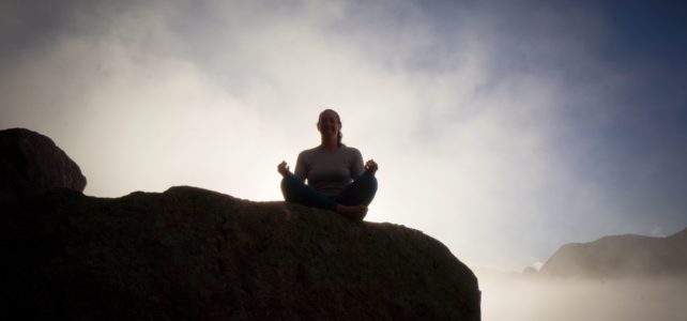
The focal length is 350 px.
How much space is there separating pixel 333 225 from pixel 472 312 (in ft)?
6.69

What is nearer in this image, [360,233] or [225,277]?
[225,277]

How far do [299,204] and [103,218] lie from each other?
191 centimetres

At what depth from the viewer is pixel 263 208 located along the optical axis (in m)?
3.84

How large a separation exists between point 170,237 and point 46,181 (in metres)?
2.62

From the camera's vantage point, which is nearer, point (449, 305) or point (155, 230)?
point (155, 230)

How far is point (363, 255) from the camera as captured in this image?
13.2 feet

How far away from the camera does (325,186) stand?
509 cm

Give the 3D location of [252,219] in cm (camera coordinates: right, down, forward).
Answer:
(-96, 62, 367)

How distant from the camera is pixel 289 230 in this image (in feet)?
12.5

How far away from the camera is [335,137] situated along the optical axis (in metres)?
5.60

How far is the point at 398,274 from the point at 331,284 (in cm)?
86

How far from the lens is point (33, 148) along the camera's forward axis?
441 cm

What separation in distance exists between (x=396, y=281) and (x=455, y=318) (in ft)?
2.82

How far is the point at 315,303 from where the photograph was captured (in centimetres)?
351

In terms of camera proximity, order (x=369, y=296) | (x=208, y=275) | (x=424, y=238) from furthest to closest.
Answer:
(x=424, y=238) > (x=369, y=296) > (x=208, y=275)

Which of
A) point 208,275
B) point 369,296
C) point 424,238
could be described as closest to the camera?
point 208,275

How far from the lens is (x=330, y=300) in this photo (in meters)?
3.59

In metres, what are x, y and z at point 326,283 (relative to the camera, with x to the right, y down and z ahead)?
(-0.17, 1.28, 3.65)

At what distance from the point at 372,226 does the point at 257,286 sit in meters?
1.62

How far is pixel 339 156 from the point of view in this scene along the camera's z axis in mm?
5285

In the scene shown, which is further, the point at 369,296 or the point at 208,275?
the point at 369,296

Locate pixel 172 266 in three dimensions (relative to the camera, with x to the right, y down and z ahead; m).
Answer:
(-1.50, 0.94, 3.08)
